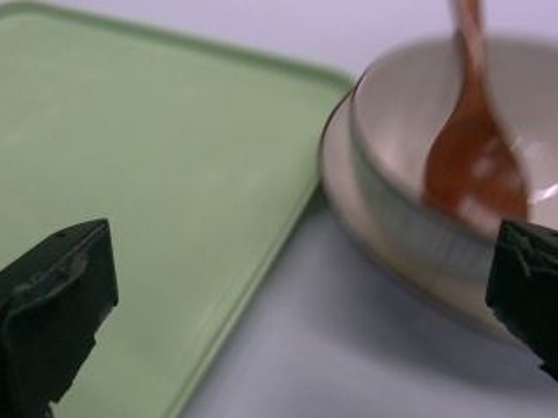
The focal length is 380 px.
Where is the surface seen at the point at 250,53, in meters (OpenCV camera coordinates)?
(-0.022, -0.119, 0.288)

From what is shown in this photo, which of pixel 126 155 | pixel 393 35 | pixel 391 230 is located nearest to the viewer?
pixel 391 230

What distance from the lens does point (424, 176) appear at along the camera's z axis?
158 millimetres

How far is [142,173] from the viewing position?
8.82 inches

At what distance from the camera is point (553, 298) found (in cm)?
7.2

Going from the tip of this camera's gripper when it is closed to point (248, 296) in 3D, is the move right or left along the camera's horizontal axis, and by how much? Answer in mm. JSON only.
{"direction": "left", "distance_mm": 19}

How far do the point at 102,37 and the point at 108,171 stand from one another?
175 millimetres

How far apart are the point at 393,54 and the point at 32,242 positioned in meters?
0.201

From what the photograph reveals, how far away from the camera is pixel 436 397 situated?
15.1cm

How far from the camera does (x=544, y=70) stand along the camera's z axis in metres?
0.167

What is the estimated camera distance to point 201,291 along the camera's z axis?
17.6 centimetres

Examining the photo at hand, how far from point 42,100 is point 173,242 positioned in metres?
0.176

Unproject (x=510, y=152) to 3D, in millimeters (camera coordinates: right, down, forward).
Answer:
(94, -23, 157)

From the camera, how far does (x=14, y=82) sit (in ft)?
0.955

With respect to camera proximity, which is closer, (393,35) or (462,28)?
(462,28)

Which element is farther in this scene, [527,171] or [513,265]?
[527,171]

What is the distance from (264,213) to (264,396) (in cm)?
8.9

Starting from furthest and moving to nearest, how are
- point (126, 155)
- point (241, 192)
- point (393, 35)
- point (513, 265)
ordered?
point (393, 35) > point (126, 155) > point (241, 192) > point (513, 265)

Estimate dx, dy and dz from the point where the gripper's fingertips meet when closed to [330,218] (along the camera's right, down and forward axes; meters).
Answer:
(0.022, -0.001, 0.091)

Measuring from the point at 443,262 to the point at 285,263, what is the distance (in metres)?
0.081

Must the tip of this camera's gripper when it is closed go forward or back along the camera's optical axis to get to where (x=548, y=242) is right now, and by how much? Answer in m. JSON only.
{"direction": "back", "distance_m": 0.037}

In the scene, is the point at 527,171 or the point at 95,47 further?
the point at 95,47

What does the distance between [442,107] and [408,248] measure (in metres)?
0.084

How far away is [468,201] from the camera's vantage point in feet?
0.490

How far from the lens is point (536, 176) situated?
0.171 m

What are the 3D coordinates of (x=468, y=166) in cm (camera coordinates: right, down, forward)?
(7.6, -1.7, 15.5)

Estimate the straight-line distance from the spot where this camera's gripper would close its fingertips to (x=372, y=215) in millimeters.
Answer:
45
